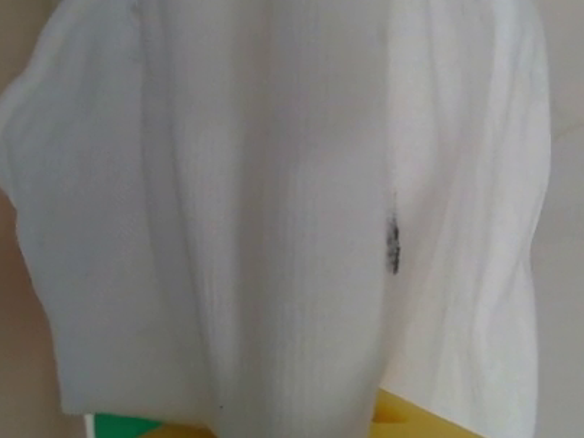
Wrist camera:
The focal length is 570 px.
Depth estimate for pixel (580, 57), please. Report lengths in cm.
33.2
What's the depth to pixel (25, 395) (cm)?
31.2
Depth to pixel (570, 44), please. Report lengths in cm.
33.5
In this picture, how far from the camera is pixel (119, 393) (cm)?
8.6
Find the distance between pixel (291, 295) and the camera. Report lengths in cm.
5.9
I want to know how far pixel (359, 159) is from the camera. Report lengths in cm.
6.0
